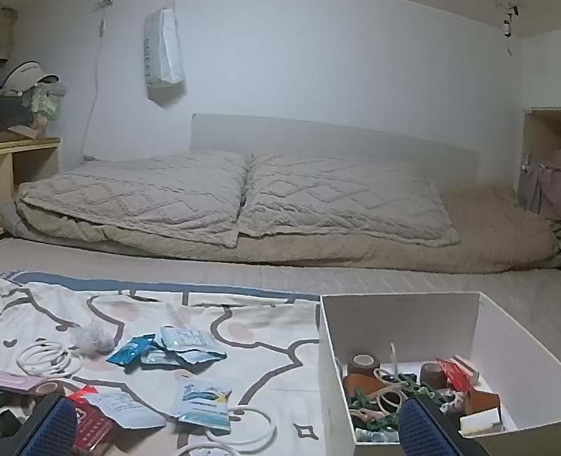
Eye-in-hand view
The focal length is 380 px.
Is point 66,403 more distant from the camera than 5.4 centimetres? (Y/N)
Y.
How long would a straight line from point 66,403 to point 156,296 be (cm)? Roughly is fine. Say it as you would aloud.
Sixty-one centimetres.
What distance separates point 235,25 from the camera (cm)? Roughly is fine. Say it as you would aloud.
One hundred twenty-five centimetres.
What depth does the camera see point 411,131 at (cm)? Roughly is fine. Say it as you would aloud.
One hundred thirty-four centimetres.
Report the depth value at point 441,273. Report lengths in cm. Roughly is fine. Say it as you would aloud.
One hundred two centimetres.
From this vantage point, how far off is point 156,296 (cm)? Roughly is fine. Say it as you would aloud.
Sixty-seven centimetres.
